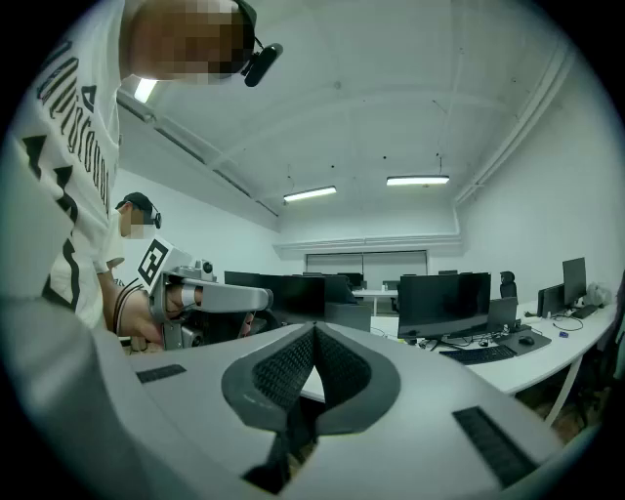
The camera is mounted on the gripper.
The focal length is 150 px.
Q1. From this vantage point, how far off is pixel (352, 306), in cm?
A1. approximately 101.3 centimeters

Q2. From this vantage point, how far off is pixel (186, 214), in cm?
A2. approximately 212.2 centimeters

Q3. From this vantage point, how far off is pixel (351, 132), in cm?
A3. approximately 210.9 centimeters

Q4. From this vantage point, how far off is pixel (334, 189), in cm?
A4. approximately 283.7 centimeters

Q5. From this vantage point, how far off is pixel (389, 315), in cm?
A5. approximately 350.9 centimeters

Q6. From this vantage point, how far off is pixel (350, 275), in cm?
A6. approximately 384.4 centimeters

